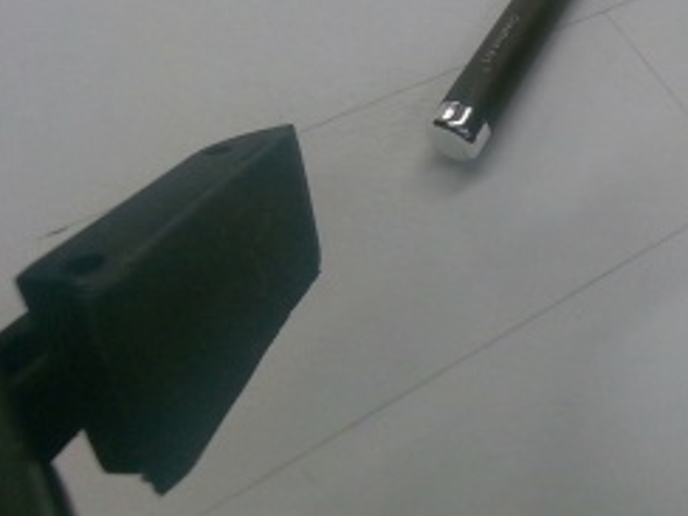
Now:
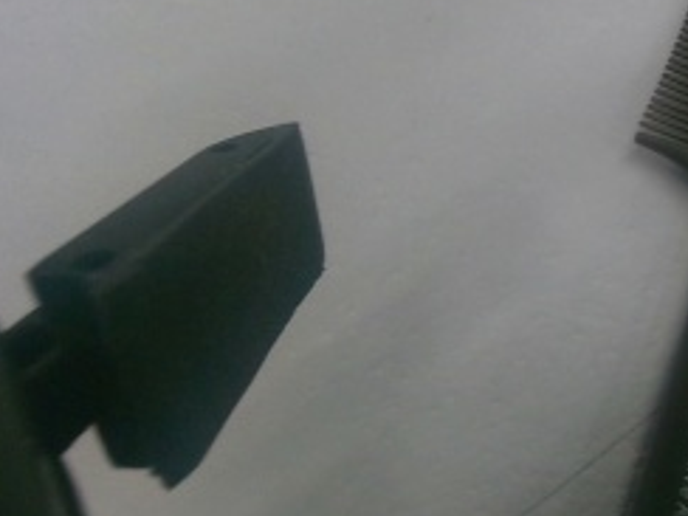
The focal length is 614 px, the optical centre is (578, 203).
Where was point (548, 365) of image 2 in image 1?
[425, 21]
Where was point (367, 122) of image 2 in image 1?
out of view
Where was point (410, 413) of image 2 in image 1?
[330, 32]
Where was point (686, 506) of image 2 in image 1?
[492, 57]
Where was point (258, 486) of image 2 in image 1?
[224, 55]
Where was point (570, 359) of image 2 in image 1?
[440, 20]
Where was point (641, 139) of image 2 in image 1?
out of view
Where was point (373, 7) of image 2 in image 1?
out of view
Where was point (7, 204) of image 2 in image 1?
out of view
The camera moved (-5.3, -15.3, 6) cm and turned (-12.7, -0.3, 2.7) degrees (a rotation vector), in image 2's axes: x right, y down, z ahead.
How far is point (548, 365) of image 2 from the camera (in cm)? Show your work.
Match in image 1: (425, 21)
Lens distortion: small
Without the rotation = (425, 21) rotated by (12.7, 0.3, -2.7) degrees = (401, -131)
Shift in y = -131 − 365 = -496 px
Pixels from centre = -131 − 203 = -334 px
Depth = (focal length × move down − pixels from centre × move ahead) / shift = (614 × (-15.3) − (-334) × 6) / (-496) = (-9394.2 − (-2004)) / (-496) = -7390.2 / (-496) = 14.9 cm
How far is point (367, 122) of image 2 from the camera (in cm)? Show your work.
Match in image 1: out of view, so can't triangulate
Depth ≈ 15.8 cm
